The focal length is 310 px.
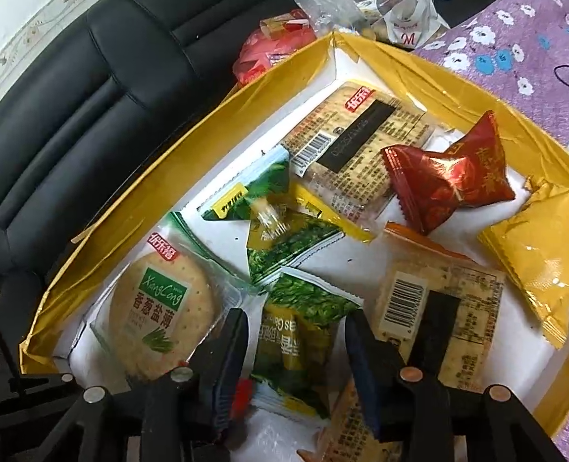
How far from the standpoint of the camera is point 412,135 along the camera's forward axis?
0.150 m

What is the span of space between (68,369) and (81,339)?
0.029m

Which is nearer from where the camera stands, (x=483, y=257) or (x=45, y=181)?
(x=483, y=257)

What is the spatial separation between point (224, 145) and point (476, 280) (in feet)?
0.523

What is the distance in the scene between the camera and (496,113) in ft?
0.418

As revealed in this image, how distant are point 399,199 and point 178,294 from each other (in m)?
0.123

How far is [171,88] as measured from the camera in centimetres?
74.9

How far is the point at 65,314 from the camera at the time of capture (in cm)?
16.0

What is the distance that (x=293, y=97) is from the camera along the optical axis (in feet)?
0.634

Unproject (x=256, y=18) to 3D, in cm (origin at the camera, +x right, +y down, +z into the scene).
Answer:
(-9.1, -64.0, 75.5)

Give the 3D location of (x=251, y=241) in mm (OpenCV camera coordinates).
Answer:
(-17, 5, 158)

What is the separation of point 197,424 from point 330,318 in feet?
0.220

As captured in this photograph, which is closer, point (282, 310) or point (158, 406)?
point (158, 406)

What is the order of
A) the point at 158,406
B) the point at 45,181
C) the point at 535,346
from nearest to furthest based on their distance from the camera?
the point at 158,406, the point at 535,346, the point at 45,181

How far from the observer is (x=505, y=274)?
11.0 centimetres

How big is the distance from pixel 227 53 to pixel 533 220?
885mm

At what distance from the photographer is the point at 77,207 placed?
0.761 m

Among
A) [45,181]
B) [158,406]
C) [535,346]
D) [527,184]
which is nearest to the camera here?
[158,406]

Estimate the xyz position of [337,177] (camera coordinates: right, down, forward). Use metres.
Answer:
(0.027, -0.027, 0.151)

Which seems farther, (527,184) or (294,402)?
(527,184)

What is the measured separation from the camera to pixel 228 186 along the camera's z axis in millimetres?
152

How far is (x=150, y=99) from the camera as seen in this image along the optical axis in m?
0.738

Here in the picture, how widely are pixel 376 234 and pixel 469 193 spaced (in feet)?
0.170
